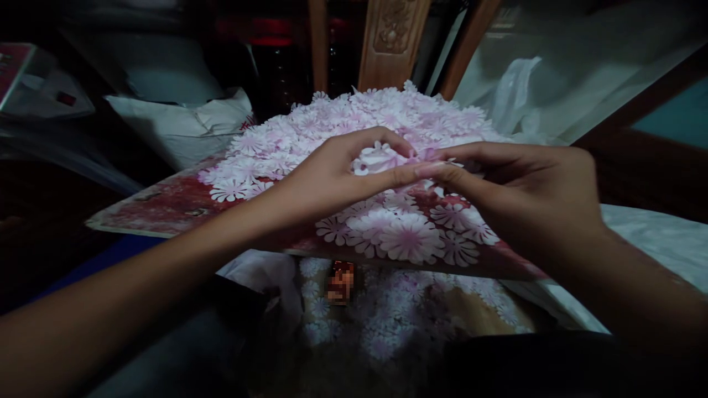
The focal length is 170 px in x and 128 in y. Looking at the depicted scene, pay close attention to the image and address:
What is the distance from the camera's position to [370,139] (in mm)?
136

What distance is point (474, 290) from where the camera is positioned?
0.576 metres

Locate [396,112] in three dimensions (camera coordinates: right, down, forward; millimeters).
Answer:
(111, -250, 379)

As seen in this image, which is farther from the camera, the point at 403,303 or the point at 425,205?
the point at 403,303

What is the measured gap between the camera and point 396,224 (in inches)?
7.65

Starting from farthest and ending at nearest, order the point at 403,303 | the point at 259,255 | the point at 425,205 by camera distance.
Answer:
the point at 259,255 → the point at 403,303 → the point at 425,205

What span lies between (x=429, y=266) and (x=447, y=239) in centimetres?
4.7

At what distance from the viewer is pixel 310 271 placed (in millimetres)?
599

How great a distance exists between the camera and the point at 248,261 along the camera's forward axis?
0.590 m

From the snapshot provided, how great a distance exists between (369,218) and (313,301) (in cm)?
51.6

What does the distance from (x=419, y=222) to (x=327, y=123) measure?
360mm

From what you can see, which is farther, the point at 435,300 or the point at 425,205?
the point at 435,300

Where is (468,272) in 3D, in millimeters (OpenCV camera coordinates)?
(133, 106, 188)

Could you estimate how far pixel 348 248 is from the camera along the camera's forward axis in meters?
0.197

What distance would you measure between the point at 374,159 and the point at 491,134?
447 mm

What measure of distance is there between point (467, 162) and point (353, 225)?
0.141 meters

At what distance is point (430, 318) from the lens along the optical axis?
50.4 cm

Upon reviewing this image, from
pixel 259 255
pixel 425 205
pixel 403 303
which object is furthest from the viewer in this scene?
pixel 259 255

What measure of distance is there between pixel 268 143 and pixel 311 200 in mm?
299

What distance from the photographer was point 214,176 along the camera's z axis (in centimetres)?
29.5

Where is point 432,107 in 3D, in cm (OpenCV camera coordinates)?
(19.9, -27.8, 39.8)

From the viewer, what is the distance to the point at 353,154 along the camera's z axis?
0.425 feet
